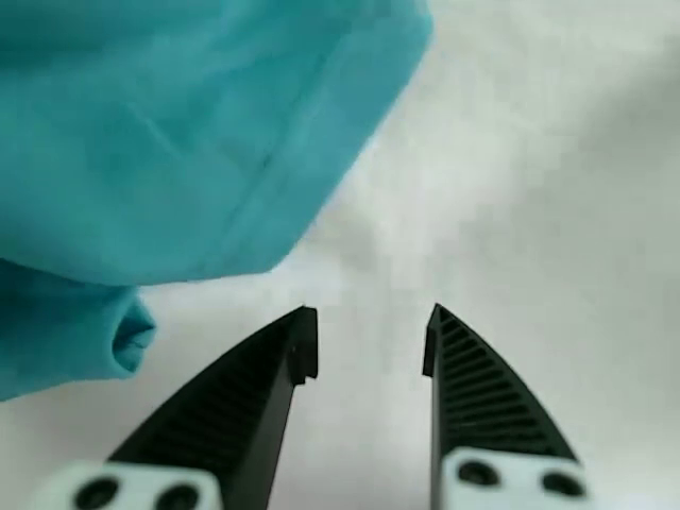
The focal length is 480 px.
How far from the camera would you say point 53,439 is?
0.171 m

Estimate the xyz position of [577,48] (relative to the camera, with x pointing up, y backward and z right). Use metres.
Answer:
(0.053, -0.125, 0.062)

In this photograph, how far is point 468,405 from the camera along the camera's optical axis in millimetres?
93

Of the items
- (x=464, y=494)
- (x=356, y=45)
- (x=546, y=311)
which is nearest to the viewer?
(x=464, y=494)

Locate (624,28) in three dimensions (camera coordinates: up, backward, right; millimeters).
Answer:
(58, -123, 73)

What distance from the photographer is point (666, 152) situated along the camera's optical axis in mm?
133

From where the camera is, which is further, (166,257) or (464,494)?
(166,257)

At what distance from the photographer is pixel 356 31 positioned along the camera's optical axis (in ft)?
0.378

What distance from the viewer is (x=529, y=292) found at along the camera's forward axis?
5.81 inches

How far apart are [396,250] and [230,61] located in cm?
6.9

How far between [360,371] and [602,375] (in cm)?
7.9

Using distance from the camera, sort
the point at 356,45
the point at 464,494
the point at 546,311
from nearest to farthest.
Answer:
the point at 464,494 → the point at 356,45 → the point at 546,311

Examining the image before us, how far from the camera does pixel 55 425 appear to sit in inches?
6.65

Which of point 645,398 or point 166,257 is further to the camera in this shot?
point 645,398

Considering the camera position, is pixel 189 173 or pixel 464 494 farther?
pixel 189 173

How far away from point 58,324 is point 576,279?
151 mm

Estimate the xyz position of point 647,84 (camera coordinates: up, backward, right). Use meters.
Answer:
(0.045, -0.128, 0.082)

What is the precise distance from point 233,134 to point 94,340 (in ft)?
0.218

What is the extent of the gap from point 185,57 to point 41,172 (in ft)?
0.146

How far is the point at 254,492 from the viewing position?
0.087 metres

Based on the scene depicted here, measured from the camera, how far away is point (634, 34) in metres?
0.124

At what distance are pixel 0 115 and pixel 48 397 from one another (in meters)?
0.099

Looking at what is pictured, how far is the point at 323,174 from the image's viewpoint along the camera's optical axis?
12.9cm
